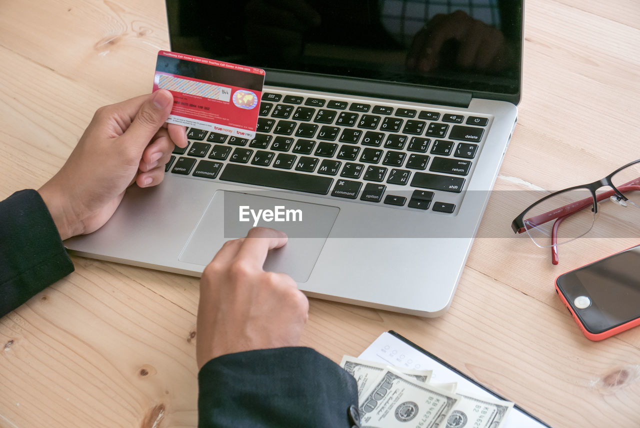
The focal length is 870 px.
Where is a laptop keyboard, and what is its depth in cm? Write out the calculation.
Position in the image: (344, 151)
Endpoints: (175, 148), (477, 153)
Apparent size = √((477 − 175)² + (153 − 148)²) = 302 px
Real size ≈ 26.3 cm
Depth = focal length × real size / apparent size = 870 × 26.3 / 302 = 75.8 cm
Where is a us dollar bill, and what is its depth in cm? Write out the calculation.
Position in the image: (375, 372)
Endpoints: (340, 366), (431, 376)
Apparent size = √((431 − 340)² + (376 − 366)²) = 92 px
Real size ≈ 6.6 cm
Depth = focal length × real size / apparent size = 870 × 6.6 / 92 = 62.4 cm
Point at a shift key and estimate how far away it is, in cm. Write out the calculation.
Position in the image: (438, 182)
Endpoints: (411, 180), (463, 185)
Apparent size = √((463 − 411)² + (185 − 180)²) = 52 px
Real size ≈ 4.3 cm
Depth = focal length × real size / apparent size = 870 × 4.3 / 52 = 71.9 cm
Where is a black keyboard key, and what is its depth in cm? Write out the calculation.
Position in the image: (276, 179)
Endpoints: (223, 171), (330, 185)
Apparent size = √((330 − 223)² + (185 − 171)²) = 108 px
Real size ≈ 9.4 cm
Depth = focal length × real size / apparent size = 870 × 9.4 / 108 = 75.7 cm
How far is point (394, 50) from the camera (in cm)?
77.0
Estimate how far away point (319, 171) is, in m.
0.747
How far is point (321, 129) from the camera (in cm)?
77.6
